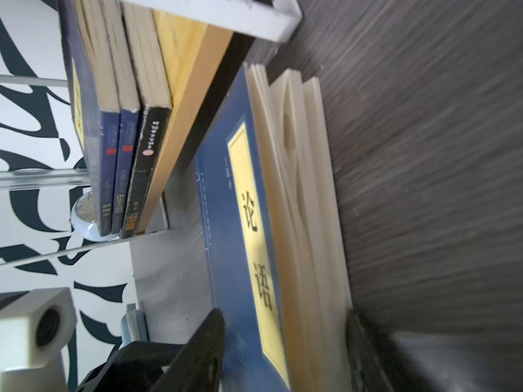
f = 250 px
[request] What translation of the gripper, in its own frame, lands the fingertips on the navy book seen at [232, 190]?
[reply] Left 0.024 m, up 0.027 m, forward 0.046 m.
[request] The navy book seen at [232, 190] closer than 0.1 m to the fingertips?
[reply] Yes.
